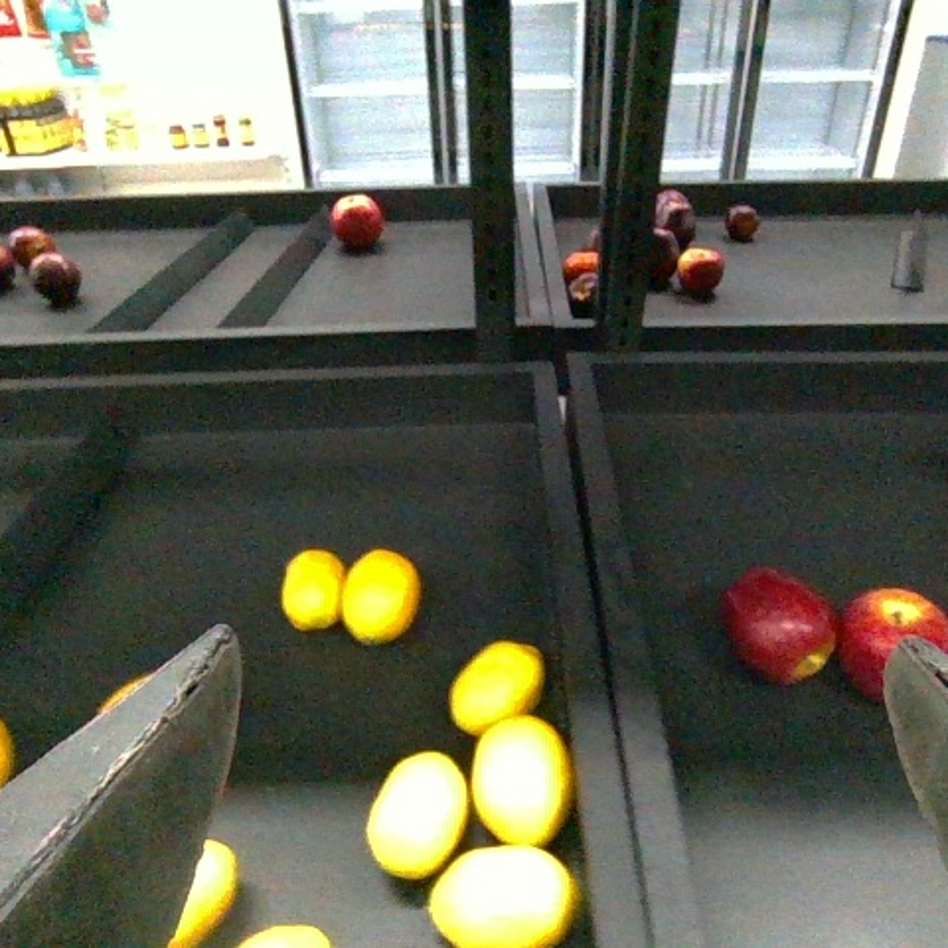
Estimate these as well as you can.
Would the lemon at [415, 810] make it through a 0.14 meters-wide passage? yes
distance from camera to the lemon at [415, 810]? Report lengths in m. 0.485
